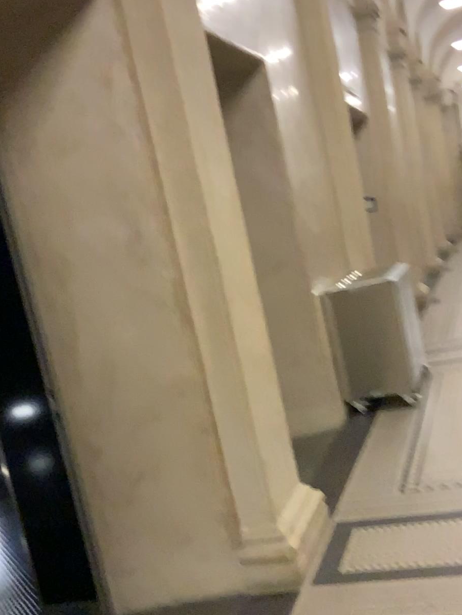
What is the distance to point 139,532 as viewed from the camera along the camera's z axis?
3.68 meters

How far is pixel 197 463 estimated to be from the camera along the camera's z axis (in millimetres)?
3635

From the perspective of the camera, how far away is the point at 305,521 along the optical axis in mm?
3859

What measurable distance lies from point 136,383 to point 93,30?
1.51 meters

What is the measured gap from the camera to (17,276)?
140 inches

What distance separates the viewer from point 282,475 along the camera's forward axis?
3847 mm

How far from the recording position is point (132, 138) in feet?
11.5

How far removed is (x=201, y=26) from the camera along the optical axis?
466 cm

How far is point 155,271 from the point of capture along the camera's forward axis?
3555mm

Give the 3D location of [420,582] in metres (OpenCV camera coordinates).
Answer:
(0.80, 1.16, 3.39)

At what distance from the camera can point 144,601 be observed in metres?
3.70

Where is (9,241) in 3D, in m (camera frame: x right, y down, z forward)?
(-0.96, -0.29, 3.54)

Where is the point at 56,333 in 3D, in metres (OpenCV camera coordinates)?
(-0.77, 0.11, 3.58)

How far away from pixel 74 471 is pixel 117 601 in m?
0.65
